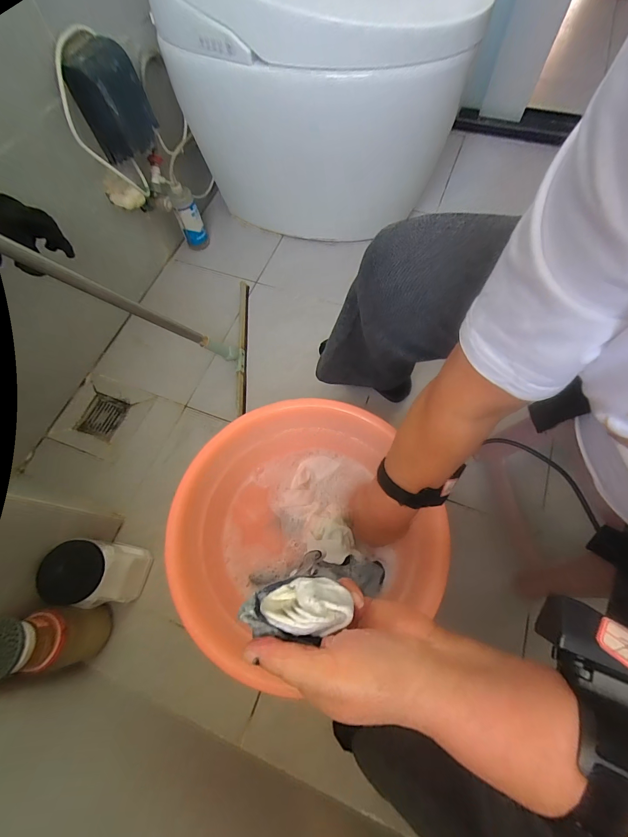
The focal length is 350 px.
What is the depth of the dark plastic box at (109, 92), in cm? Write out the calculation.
Edge pixels: (81, 39), (142, 155)
Real size: about 25.2 cm
Apparent size = sqrt((142 - 81)^2 + (155 - 39)^2) = 131 px
Distance from the camera = focal length * real size / apparent size = 350 * 25.2 / 131 = 67.3 cm
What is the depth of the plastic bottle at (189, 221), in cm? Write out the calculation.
Edge pixels: (176, 183), (202, 249)
Real size: about 19.2 cm
Apparent size = sqrt((202 - 176)^2 + (249 - 183)^2) = 71 px
Distance from the camera = focal length * real size / apparent size = 350 * 19.2 / 71 = 94.6 cm
